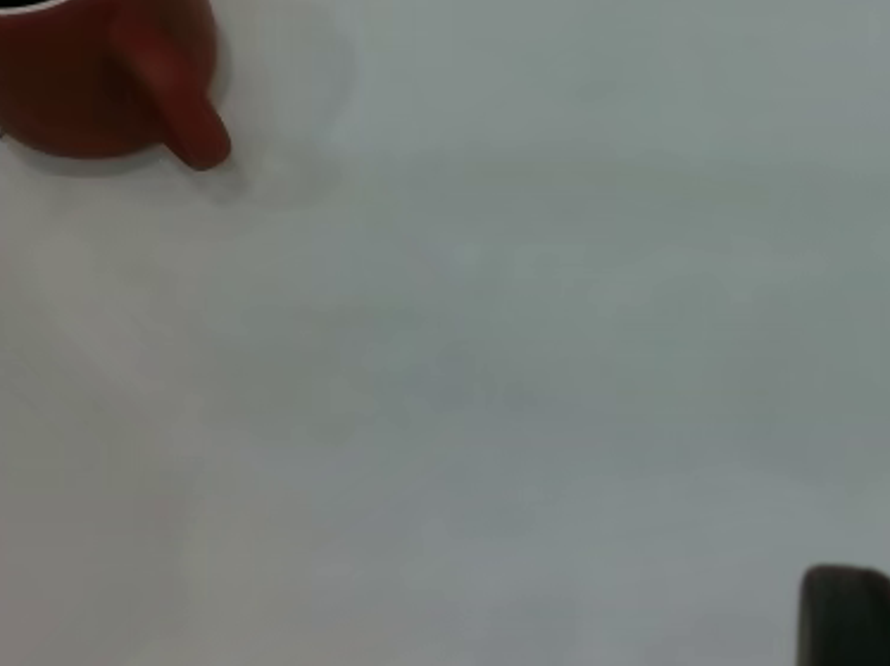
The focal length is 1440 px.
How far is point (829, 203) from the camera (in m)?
0.547
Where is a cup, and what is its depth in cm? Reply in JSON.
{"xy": [96, 67], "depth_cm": 48.4}
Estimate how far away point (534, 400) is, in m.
0.508
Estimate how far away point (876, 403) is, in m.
0.508
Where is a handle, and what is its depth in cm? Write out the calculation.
Location: (196, 132)
Endpoints: (133, 20), (211, 165)
Span in the image = sqrt((211 - 133)^2 + (165 - 20)^2) = 165 px
Actual span ≈ 6.0 cm
Depth = focal length * actual span / span in the image = 1440 * 6.0 / 165 = 52.4 cm
